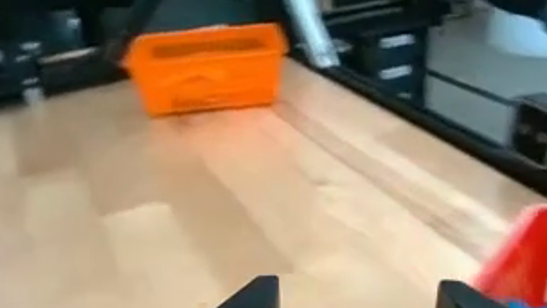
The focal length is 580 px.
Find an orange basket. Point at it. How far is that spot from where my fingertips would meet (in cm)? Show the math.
Where the fingertips would meet: at (352, 302), depth ≈ 11.0 cm
Orange basket: at (198, 69), depth ≈ 54.2 cm
Forward = object depth − fingertip depth = 54.2 − 11.0 = 43.2 cm
Right of the fingertips ≈ -10.2 cm
Down from the fingertips ≈ -14.1 cm
Straight-line distance = √(forward² + right² + down²) = √(43.2² + (-10.2)² + (-14.1)²) = 46.6 cm
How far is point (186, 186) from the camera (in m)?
0.43
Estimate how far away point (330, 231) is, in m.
0.37
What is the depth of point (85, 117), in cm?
56.1
